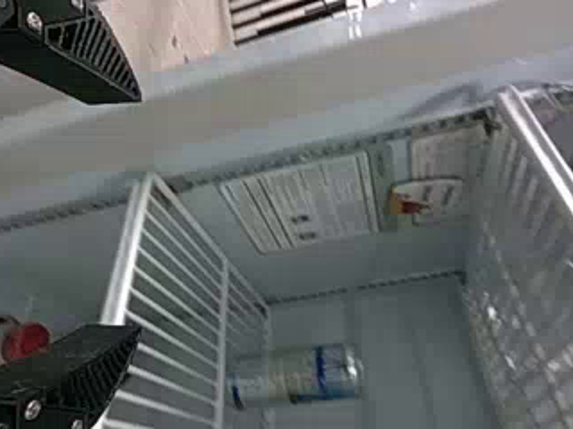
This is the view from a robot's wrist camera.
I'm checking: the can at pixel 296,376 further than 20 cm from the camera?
Yes
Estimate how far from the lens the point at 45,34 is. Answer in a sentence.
The z-distance from the camera to the point at 45,34 is 12.2 cm.
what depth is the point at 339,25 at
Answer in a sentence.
The point at 339,25 has a depth from the camera of 26.8 cm.
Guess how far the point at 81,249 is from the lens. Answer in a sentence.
The point at 81,249 has a depth from the camera of 44.0 cm.
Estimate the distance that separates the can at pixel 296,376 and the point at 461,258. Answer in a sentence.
The vector from the can at pixel 296,376 to the point at 461,258 has a length of 26.9 cm.
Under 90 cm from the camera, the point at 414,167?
Yes
